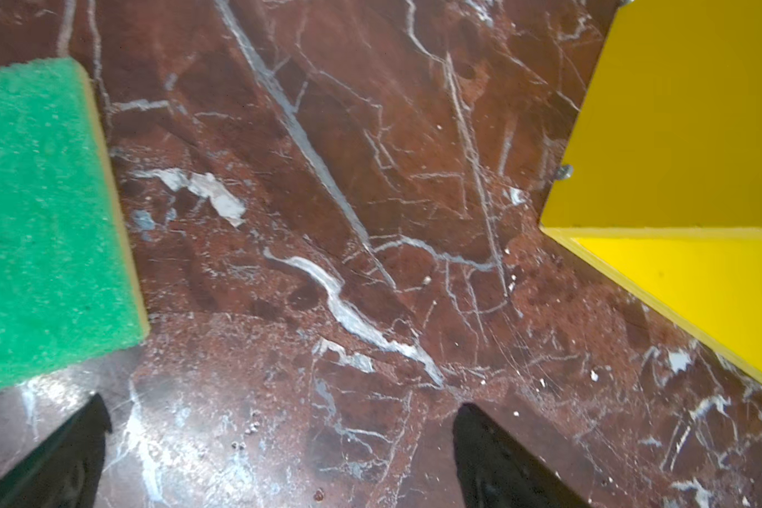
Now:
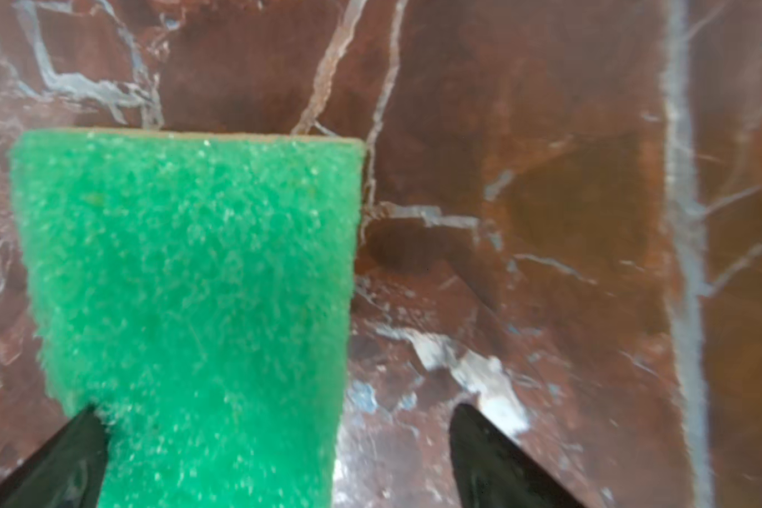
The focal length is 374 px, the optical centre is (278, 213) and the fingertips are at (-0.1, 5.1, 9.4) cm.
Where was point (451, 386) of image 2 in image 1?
[192, 197]
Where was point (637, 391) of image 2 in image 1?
[290, 170]
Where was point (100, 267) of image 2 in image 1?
out of view
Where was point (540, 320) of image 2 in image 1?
[223, 145]
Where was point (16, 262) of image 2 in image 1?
out of view
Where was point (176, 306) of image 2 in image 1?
out of view
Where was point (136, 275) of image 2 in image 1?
out of view
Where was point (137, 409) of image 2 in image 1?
out of view
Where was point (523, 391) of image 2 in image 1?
[232, 188]
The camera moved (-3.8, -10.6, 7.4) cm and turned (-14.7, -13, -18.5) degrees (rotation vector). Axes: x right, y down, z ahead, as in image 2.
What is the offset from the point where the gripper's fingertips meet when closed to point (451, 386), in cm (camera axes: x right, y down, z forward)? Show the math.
Same point in image 1: (192, 197)
Lens distortion: small
Without the rotation = (192, 197) rotated by (14.7, 13, 18.5) degrees = (301, 86)
Parallax in y = 86 - 386 = -300 px
Pixels from centre = 86 - 213 = -127 px
Depth = (focal length * move down - pixels from centre * move ahead) / parallax = (374 * (-10.6) - (-127) * 7.4) / (-300) = (-3964.4 - (-939.8)) / (-300) = -3024.6 / (-300) = 10.1 cm
Right of the camera ~ 4.7 cm
Down from the camera ~ 4.4 cm
From the fingertips = (right, down, depth) - fingertips = (4.7, 4.4, 10.1) - (-0.1, 5.1, 9.4) = (4.8, -0.7, 0.7) cm
If I closed now, would that point be between the fingertips? maybe
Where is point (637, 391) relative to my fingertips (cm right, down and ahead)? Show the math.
Same point in image 1: (290, 170)
Lens distortion: small
Without the rotation = (290, 170) rotated by (14.7, 13, 18.5) degrees = (411, 87)
Parallax in y = 87 - 391 = -304 px
Pixels from centre = 87 - 213 = -126 px
Depth = (focal length * move down - pixels from centre * move ahead) / parallax = (374 * (-10.6) - (-126) * 7.4) / (-304) = (-3964.4 - (-932.4)) / (-304) = -3032 / (-304) = 10.0 cm
Right of the camera ~ 9.6 cm
Down from the camera ~ 4.4 cm
From the fingertips = (right, down, depth) - fingertips = (9.6, 4.4, 10.0) - (-0.1, 5.1, 9.4) = (9.7, -0.7, 0.6) cm
If I closed now, would that point be between the fingertips? no
